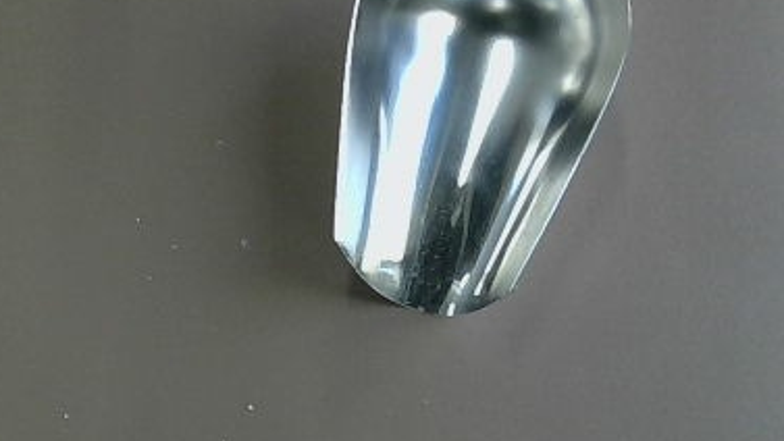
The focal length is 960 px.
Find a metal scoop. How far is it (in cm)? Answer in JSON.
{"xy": [487, 48], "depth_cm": 35.5}
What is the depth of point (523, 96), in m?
0.35
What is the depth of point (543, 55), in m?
0.35
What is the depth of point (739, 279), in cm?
35.5
